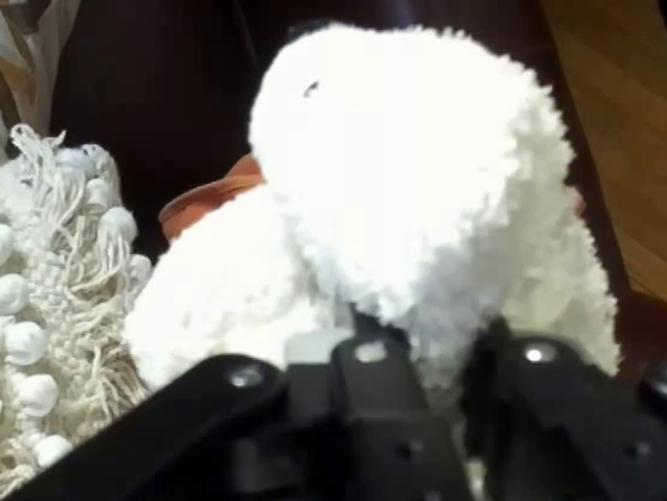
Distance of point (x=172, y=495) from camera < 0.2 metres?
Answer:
yep
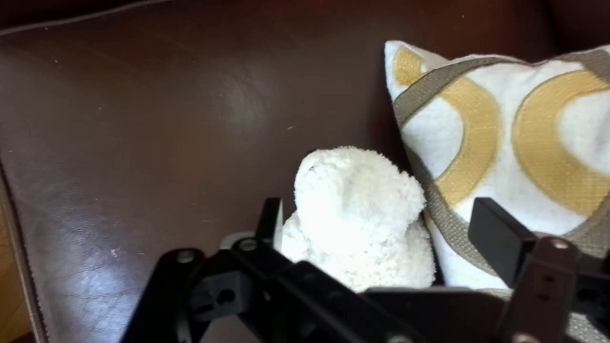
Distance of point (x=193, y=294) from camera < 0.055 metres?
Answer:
nope
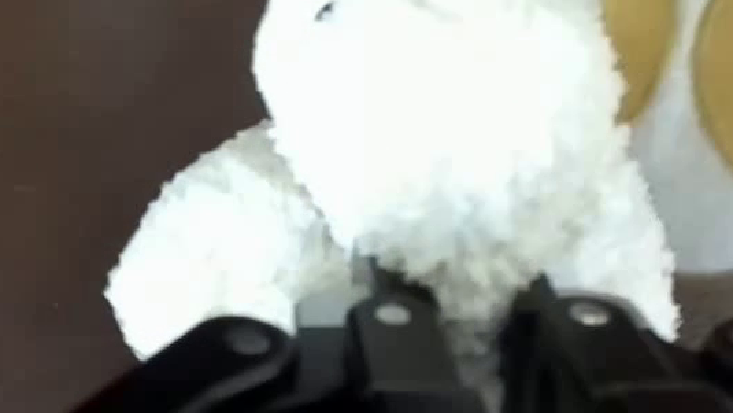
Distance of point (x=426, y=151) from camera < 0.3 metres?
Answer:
yep
